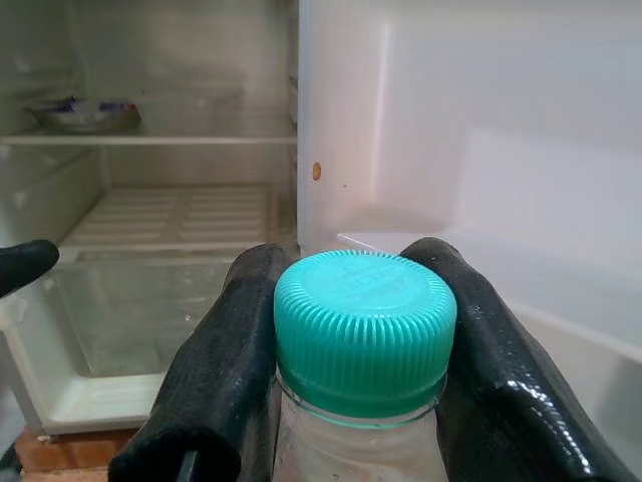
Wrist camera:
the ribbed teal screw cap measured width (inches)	1.1
